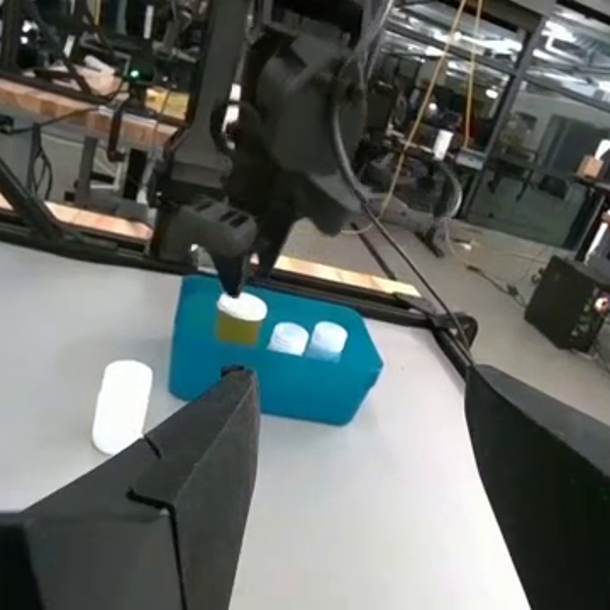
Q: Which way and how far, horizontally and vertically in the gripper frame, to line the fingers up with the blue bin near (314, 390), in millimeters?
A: left: 22mm, down: 191mm
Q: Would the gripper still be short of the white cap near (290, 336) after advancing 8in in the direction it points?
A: yes
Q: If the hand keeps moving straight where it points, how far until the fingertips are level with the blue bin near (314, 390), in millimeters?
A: 347mm
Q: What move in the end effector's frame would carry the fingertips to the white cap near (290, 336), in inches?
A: left: 1.7in, down: 6.0in, forward: 14.9in
